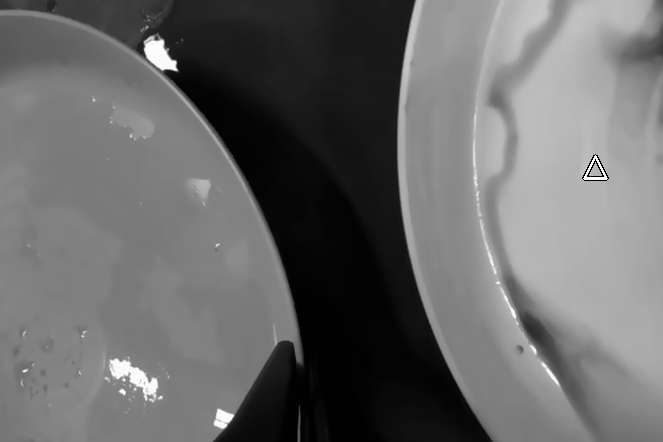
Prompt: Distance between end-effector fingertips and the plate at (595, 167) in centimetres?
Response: About 7.2 cm

